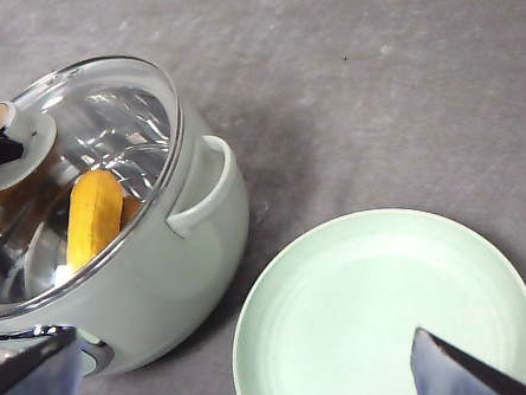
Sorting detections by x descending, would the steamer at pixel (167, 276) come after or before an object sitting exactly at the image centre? after
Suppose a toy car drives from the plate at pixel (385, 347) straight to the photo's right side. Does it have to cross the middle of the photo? no
